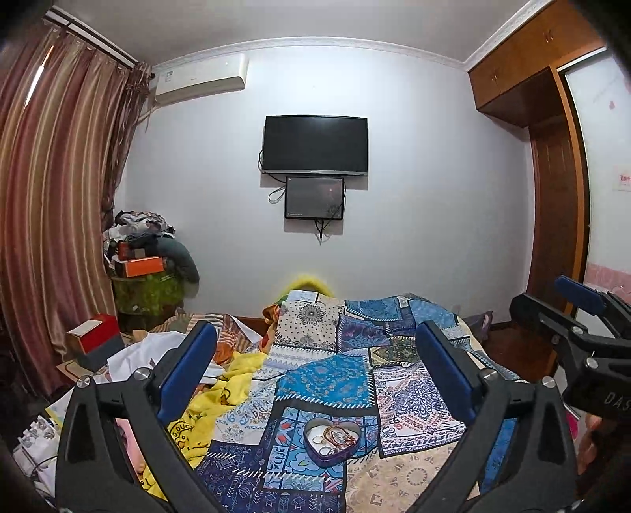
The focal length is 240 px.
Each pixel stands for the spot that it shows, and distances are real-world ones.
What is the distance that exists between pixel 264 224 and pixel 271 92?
41.51 inches

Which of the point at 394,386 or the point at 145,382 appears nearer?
the point at 145,382

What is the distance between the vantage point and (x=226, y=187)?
1665mm

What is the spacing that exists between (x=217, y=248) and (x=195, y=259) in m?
0.224

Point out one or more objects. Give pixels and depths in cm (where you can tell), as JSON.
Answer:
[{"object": "yellow blanket", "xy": [221, 399], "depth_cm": 51.7}, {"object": "smaller screen", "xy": [314, 197], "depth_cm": 159.5}, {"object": "dark TV", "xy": [315, 143], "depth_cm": 155.0}, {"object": "heart-shaped tin", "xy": [332, 440], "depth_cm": 31.9}, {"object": "wooden wardrobe", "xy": [552, 166]}]

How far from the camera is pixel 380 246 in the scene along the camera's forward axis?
171.4 cm

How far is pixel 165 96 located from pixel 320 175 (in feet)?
5.225

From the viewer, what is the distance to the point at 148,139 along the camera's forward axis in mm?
1604

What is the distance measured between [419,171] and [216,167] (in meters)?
1.535

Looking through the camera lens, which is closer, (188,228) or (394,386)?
(394,386)

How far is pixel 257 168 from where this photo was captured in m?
1.647

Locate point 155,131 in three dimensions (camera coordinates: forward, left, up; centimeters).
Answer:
(159.6, 143.5, 109.7)

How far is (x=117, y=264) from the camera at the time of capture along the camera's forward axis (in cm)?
122.4

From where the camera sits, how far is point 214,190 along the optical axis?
166.9 cm

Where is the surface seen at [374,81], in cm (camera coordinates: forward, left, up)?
(153.1, -45.7, 137.1)

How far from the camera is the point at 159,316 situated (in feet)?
4.360

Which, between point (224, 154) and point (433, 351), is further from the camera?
point (224, 154)

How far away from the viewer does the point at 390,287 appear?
69.37 inches
